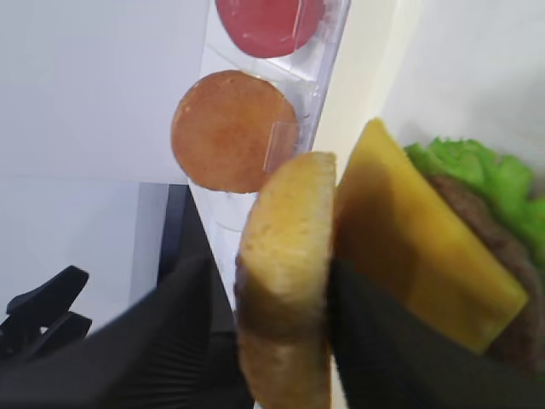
> Please find the distance between the meat patty and the gripper's fingertips.
a) 4.0 centimetres b) 6.3 centimetres
b)
> Please find the distance between the bun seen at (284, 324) and the gripper's fingertips.
a) 3.5 centimetres b) 1.7 centimetres c) 7.4 centimetres
b)
